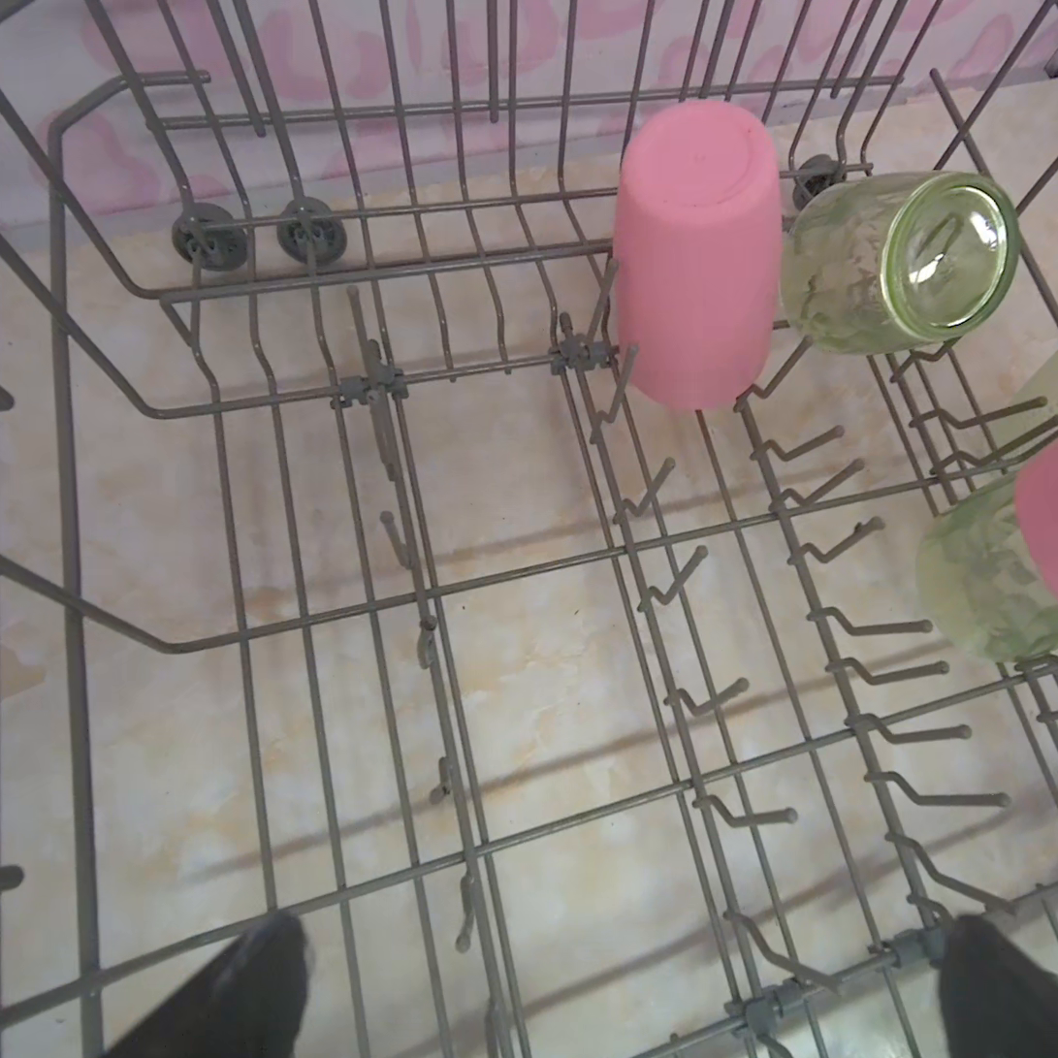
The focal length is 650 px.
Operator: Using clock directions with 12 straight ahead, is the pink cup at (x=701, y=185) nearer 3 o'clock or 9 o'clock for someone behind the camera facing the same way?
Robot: 3 o'clock
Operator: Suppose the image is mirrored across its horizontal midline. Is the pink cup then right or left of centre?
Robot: right
